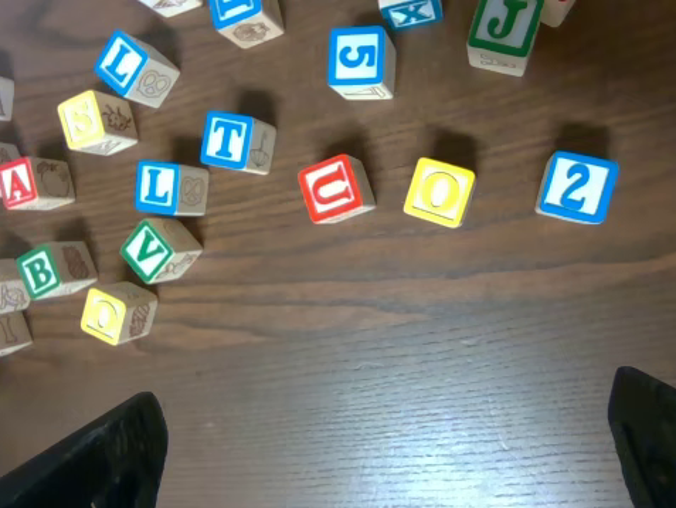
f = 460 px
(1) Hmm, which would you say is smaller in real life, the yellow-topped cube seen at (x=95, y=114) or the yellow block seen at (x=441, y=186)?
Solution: yellow block
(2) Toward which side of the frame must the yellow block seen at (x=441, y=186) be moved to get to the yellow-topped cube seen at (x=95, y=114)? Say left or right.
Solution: left
